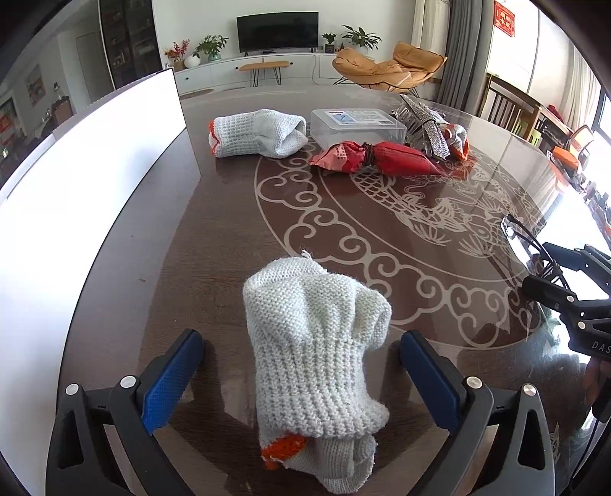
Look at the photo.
The distance between the lens and point (442, 190) is 188 millimetres.
Point (239, 250) lies at a distance from point (322, 292) of about 83 millimetres.
Comparing point (233, 139) with point (322, 292), the object at greater depth is point (233, 139).
The distance between the lens and point (302, 389) is 69 millimetres.
